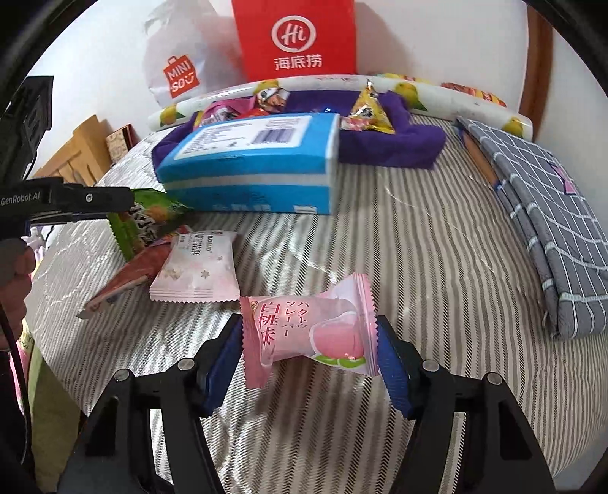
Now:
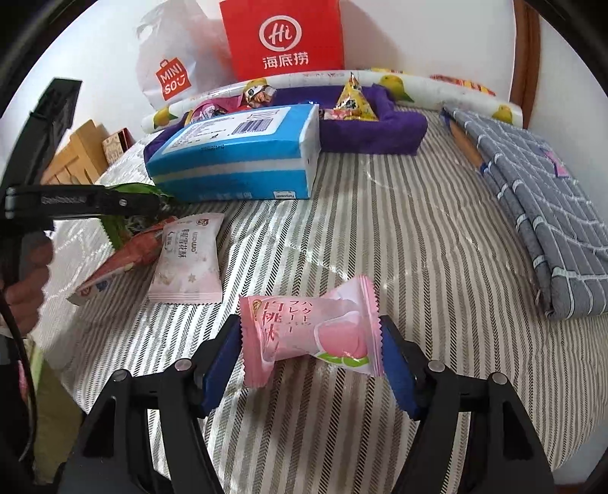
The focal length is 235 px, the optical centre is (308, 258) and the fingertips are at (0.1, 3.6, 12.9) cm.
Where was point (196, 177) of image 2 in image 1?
[211, 186]
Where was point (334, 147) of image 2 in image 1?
[352, 159]
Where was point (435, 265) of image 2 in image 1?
[454, 288]
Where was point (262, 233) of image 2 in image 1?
[283, 250]
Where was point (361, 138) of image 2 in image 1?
[380, 151]
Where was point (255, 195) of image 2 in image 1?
[274, 208]
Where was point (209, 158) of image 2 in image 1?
[226, 168]
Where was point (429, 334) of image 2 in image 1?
[448, 354]
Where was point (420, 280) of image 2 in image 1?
[440, 304]
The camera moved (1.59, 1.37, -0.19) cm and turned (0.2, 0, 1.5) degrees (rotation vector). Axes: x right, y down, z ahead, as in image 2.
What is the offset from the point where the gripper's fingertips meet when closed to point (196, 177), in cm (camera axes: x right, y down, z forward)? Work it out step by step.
Match in image 1: (211, 186)
Lens distortion: too large to triangulate
Estimated depth ≈ 17.8 cm
Right of the camera ≈ -9.7 cm
Down from the camera ≈ -7.0 cm
Offset = (right, down, depth) - fingertips = (-9.7, -7.0, 17.8) - (0.1, 3.6, 12.9) = (-9.8, -10.6, 4.9) cm
Would the fingertips close on that exact spot? no
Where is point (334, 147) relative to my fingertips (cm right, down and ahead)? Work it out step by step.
Match in image 1: (352, 159)
Lens distortion: too large to triangulate
Estimated depth ≈ 22.7 cm
Right of the camera ≈ 2.7 cm
Down from the camera ≈ -11.7 cm
Offset = (right, down, depth) - fingertips = (2.7, -11.7, 22.7) - (0.1, 3.6, 12.9) = (2.6, -15.3, 9.8) cm
Would the fingertips close on that exact spot? no
